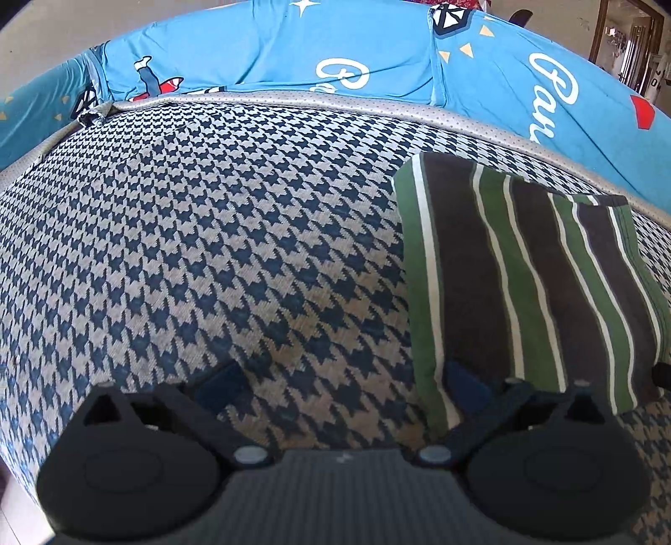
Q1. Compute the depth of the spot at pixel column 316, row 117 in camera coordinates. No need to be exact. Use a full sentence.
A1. The depth of the spot at pixel column 316, row 117 is 0.34 m.

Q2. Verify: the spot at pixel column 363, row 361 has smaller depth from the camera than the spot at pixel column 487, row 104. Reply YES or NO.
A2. YES

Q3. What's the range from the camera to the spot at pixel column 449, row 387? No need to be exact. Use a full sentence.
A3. The spot at pixel column 449, row 387 appears at a camera distance of 0.13 m.

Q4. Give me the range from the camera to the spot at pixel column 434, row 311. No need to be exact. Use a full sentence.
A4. The distance from the camera to the spot at pixel column 434, row 311 is 0.16 m.

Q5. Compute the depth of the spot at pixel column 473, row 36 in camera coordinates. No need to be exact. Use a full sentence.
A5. Measured from the camera, the spot at pixel column 473, row 36 is 0.28 m away.

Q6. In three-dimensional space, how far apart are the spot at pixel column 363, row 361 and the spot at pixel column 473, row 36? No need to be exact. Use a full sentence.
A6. As the crow flies, the spot at pixel column 363, row 361 to the spot at pixel column 473, row 36 is 0.42 m.

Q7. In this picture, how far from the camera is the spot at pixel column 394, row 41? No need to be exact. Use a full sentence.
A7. From the lens, the spot at pixel column 394, row 41 is about 0.31 m away.

